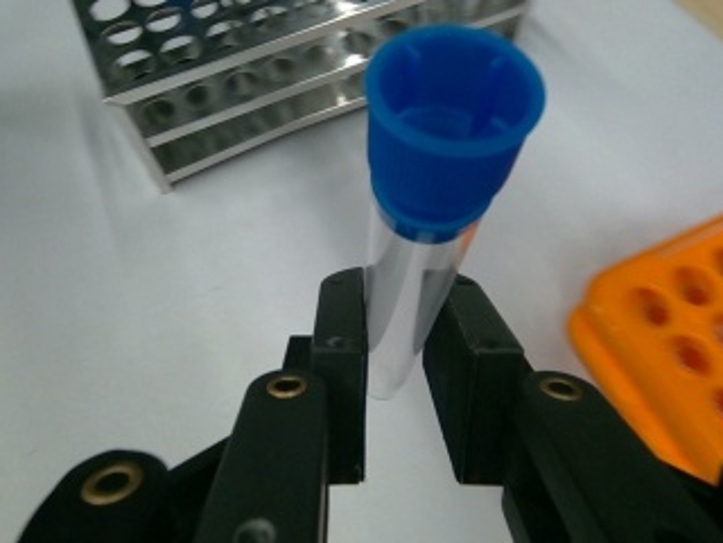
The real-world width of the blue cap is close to 0.015 meters.
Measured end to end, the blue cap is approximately 0.022 meters.
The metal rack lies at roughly 0.259 meters from the camera.
